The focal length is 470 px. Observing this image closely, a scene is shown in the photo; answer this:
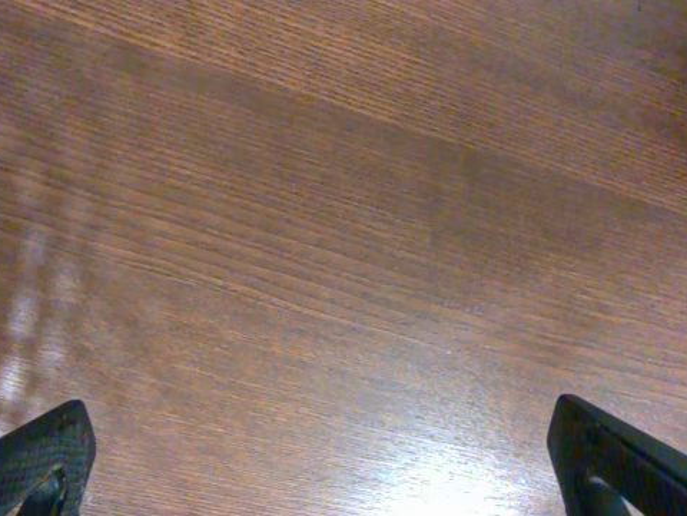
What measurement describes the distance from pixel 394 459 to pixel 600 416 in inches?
7.83

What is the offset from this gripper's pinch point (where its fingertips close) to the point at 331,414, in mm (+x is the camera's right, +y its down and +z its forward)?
(-2, 52, 158)

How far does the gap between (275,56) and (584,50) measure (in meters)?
0.155

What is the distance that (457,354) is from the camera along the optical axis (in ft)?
0.840

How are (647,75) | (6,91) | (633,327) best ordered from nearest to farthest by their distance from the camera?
(6,91) < (647,75) < (633,327)

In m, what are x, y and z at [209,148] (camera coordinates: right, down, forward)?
(-0.066, -0.054, 0.225)

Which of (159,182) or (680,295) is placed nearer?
(159,182)

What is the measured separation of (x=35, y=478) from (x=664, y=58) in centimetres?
30.7

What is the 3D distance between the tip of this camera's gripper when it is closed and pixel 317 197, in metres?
0.154

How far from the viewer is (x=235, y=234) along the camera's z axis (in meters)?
0.233

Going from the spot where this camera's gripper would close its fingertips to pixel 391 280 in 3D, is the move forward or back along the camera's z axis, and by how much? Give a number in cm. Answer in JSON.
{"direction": "forward", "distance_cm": 15.1}

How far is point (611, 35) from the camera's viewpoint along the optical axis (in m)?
0.238

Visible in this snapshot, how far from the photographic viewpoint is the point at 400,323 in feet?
0.820

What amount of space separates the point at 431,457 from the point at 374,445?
34 millimetres

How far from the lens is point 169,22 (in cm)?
21.4

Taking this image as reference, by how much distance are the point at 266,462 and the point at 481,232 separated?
17.0 centimetres

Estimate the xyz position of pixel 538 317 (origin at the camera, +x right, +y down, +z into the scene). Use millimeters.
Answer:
(107, 33, 258)

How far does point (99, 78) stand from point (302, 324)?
0.155 meters

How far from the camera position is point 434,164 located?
0.783 feet

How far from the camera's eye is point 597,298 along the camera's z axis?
26.0 centimetres

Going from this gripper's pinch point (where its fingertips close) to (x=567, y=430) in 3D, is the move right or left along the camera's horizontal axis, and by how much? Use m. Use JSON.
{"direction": "right", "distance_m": 0.048}

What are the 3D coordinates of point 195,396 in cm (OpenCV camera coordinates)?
(-7.9, 7.3, 24.3)

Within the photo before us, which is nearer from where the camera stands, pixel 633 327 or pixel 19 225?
pixel 19 225

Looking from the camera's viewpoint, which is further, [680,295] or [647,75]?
[680,295]

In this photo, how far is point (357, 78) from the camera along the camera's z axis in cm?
22.8

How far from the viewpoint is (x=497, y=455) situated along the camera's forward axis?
0.268 m

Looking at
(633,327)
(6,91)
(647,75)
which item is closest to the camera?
(6,91)
